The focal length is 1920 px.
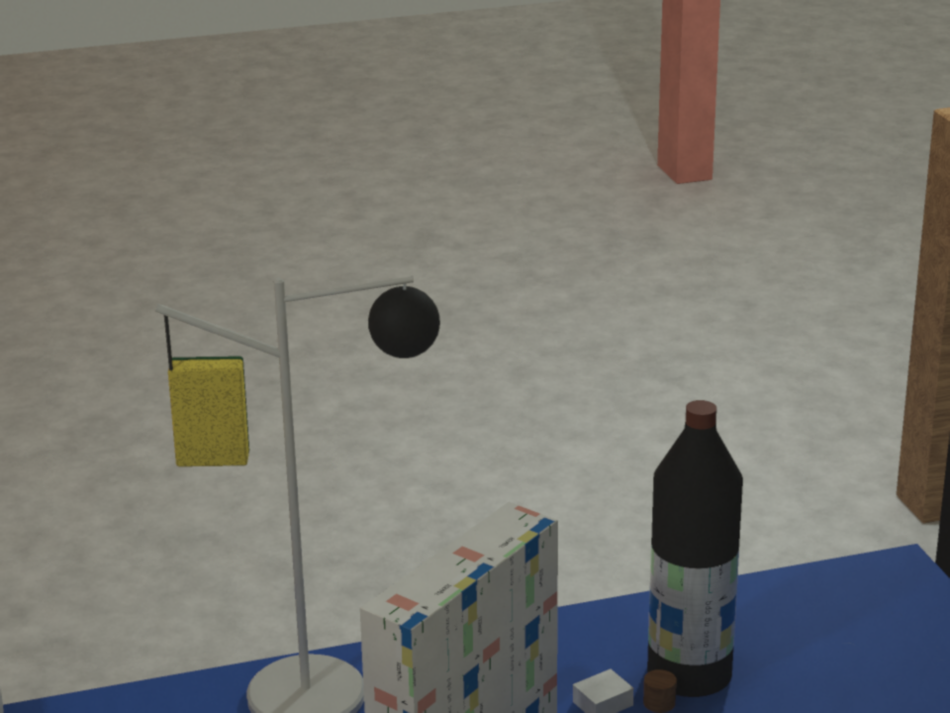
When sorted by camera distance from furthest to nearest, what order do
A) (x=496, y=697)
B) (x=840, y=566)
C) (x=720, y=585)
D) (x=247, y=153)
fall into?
(x=247, y=153) → (x=840, y=566) → (x=720, y=585) → (x=496, y=697)

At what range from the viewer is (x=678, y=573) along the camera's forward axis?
1893mm

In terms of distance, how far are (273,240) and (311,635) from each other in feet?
5.367

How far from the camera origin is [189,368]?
5.873 feet

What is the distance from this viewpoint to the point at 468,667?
167.3 cm

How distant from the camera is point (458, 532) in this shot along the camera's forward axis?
3.394m

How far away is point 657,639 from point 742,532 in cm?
146.3

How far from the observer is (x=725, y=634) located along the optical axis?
1935 millimetres

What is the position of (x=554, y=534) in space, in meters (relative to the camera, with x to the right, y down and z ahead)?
(0.072, 0.160, 1.733)

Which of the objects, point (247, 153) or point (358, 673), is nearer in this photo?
point (358, 673)

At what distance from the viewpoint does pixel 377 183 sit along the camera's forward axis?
4.883m

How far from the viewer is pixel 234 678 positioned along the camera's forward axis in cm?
199.3

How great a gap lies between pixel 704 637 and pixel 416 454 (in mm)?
1759

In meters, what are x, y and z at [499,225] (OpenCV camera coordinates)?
(0.058, -0.316, 4.631)

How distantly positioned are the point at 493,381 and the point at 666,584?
6.596 feet

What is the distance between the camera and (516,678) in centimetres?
174.6

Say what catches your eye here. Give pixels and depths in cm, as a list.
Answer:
- ball [404,322]: 173.7 cm
- bottle [695,558]: 187.9 cm

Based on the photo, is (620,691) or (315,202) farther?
(315,202)
